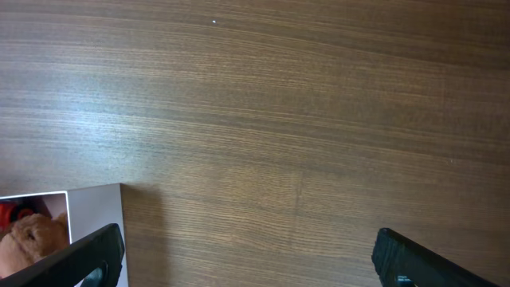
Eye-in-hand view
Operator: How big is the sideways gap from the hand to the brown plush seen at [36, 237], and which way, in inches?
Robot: Left: 8.0 inches
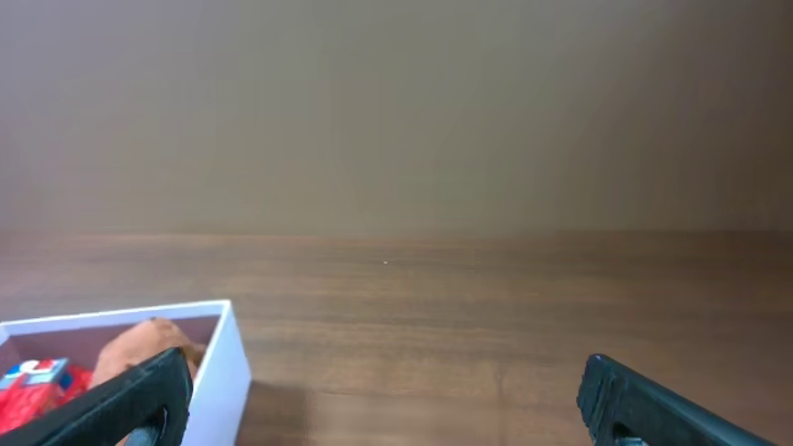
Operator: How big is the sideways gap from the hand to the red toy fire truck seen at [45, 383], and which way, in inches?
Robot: Left: 10.2 inches
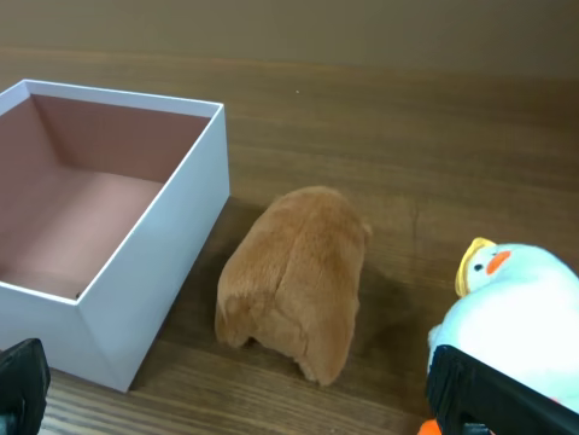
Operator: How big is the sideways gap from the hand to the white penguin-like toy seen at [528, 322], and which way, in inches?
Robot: Right: 4.9 inches
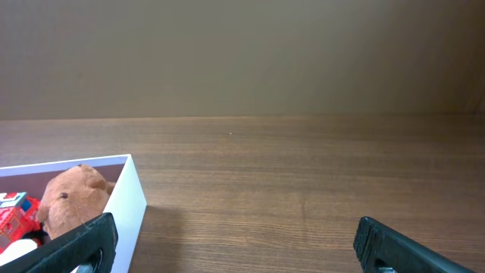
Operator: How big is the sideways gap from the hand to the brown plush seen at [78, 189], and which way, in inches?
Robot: Left: 6.6 inches
